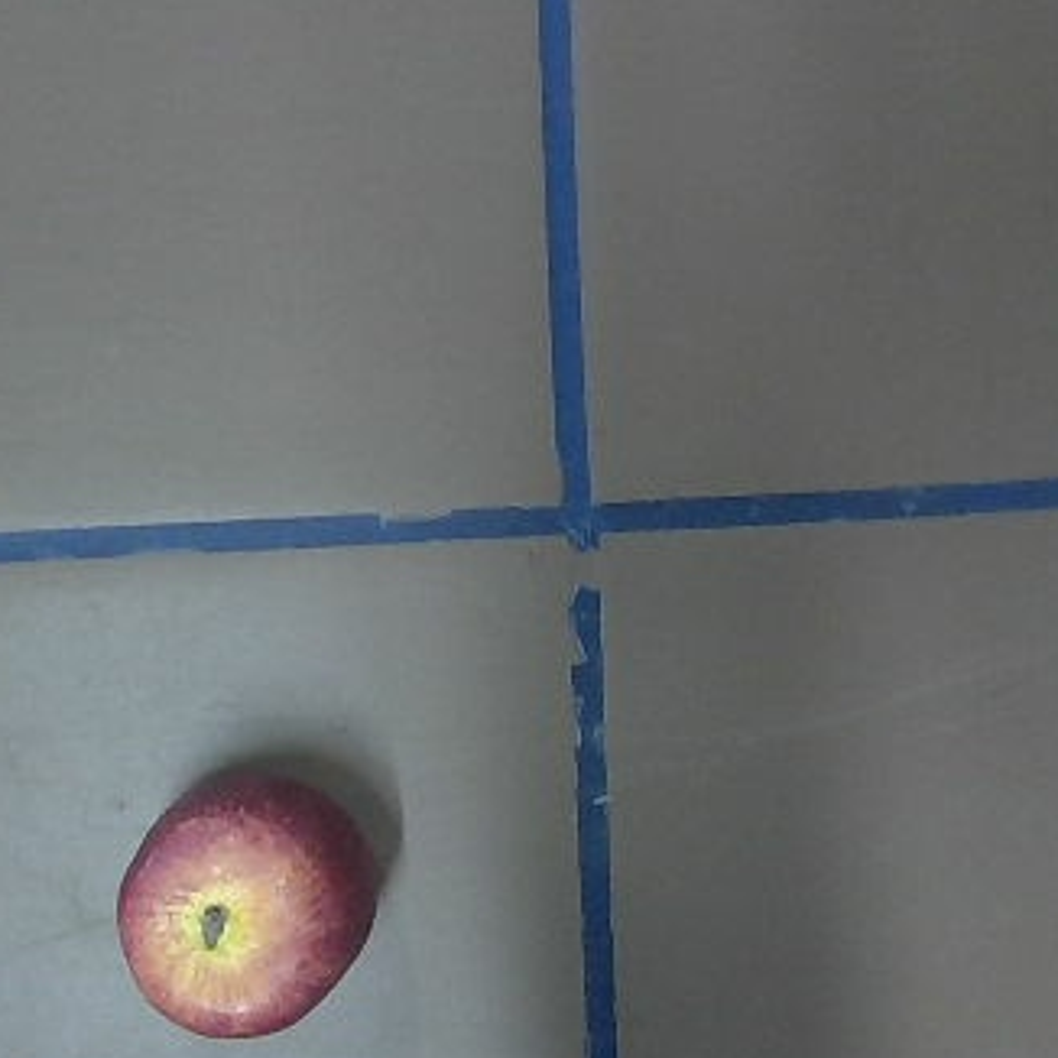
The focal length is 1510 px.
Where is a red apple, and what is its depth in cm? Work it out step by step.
Pixel: (254, 881)
Opposite edges: (150, 1000), (340, 809)
Apparent size = sqrt((340 - 150)^2 + (1000 - 809)^2) = 269 px
Physical size ≈ 7.7 cm
Depth = focal length * physical size / apparent size = 1510 * 7.7 / 269 = 43.2 cm
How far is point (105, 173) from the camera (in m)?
0.476
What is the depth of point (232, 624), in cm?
48.4
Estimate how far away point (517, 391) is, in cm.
47.7
